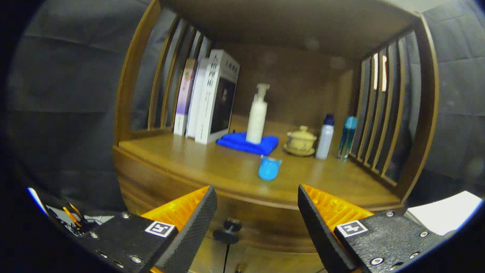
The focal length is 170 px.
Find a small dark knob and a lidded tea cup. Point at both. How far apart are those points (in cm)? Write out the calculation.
Small dark knob: at (230, 230), depth ~ 20.4 cm
Lidded tea cup: at (301, 139), depth ~ 42.2 cm
Offset in the image plane ~ 19.9 cm
Depth offset = 42.2 - 20.4 = 21.8 cm
Straight-line distance = sqrt(offset in the image plane**2 + depth offset**2) = sqrt(19.9**2 + 21.8**2) = 29.5 cm
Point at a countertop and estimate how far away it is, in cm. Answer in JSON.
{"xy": [231, 171], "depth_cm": 27.7}
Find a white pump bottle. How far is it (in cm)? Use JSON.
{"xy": [257, 116], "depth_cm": 45.9}
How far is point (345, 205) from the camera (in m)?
0.094
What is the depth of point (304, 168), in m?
0.333
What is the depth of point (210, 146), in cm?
40.4
